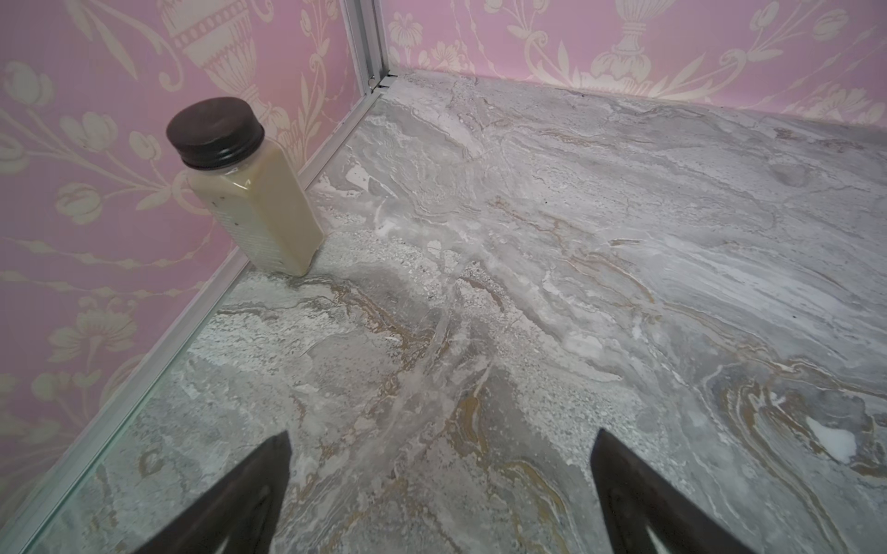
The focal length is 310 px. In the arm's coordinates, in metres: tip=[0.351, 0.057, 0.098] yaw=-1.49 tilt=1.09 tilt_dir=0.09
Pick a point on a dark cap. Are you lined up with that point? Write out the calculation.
Dark cap: at (216, 135)
Spot straight below the gripper: (441, 477)
Offset right in the image ~ -0.108 m
Offset up in the image ~ 0.129 m
Image right, in the arm's axes = (cos(yaw), sin(yaw)) = (cos(-1.49), sin(-1.49)) = (0.081, -0.997)
Image up, in the arm's axes = (-sin(yaw), cos(yaw)) = (0.997, 0.081)
Move = offset right * image right + offset up * image up = -0.108 * (0.081, -0.997) + 0.129 * (0.997, 0.081) = (0.120, 0.118) m
Goal = tip + move = (0.351, 0.057) + (0.120, 0.118) = (0.471, 0.175) m
Distance to move = sqrt(0.120**2 + 0.118**2) = 0.168 m
Lined up (within 0.02 m)? 0.168 >= 0.02, so no
